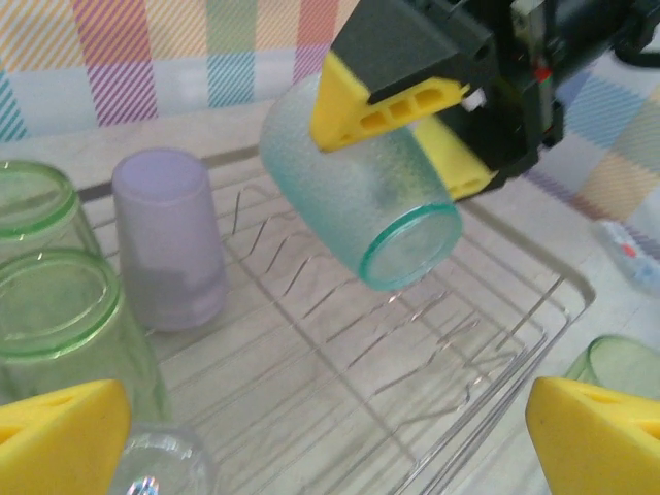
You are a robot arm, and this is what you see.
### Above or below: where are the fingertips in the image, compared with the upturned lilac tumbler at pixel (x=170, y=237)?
below

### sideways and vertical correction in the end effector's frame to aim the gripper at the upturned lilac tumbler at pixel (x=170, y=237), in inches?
4.0 left; 1.5 down

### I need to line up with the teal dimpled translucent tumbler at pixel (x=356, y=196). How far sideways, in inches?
0.5 right

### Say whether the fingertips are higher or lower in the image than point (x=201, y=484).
higher

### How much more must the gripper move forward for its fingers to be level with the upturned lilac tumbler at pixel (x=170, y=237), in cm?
17.3

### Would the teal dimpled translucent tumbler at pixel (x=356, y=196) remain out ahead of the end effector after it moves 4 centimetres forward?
yes

